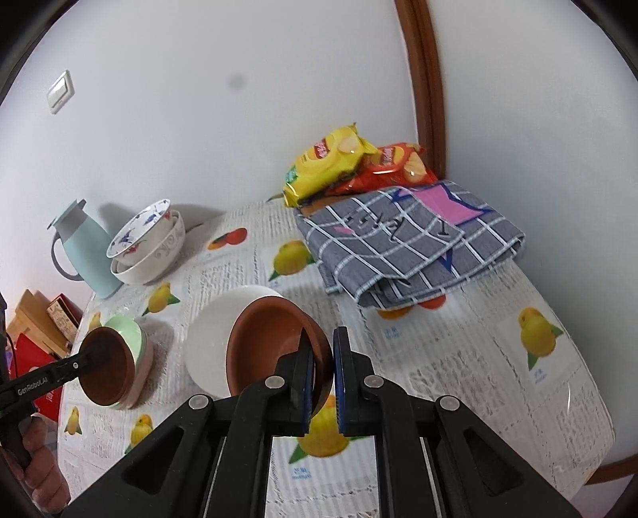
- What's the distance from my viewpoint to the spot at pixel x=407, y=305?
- 24.4 cm.
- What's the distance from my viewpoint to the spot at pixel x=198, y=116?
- 37.8 cm.
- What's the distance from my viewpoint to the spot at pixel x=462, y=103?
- 35.4 cm.
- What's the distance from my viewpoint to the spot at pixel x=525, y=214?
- 32.0 cm.
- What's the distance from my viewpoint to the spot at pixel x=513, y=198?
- 33.8 cm.
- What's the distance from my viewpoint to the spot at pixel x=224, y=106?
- 38.3 cm.
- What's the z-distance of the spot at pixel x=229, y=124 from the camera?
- 41.1 cm.
